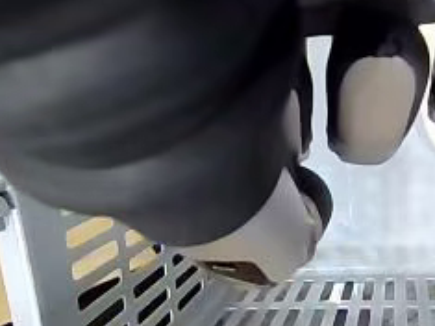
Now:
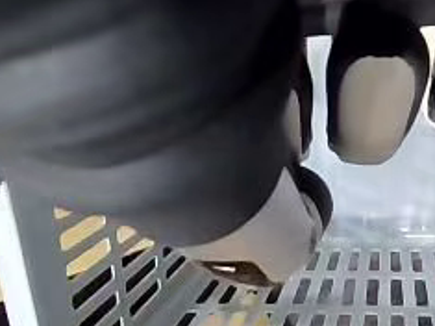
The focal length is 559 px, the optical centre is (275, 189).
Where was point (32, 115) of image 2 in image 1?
on the gripper
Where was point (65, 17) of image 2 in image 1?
on the gripper
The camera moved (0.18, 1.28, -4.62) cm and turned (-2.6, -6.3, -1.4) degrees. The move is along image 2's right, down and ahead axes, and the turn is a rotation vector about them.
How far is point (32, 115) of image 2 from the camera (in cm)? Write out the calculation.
Match in image 1: it moves with the camera, so can't triangulate
Depth: about 6.2 cm
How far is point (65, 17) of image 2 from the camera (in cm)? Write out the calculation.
Match in image 1: it moves with the camera, so can't triangulate
Depth: about 5.4 cm
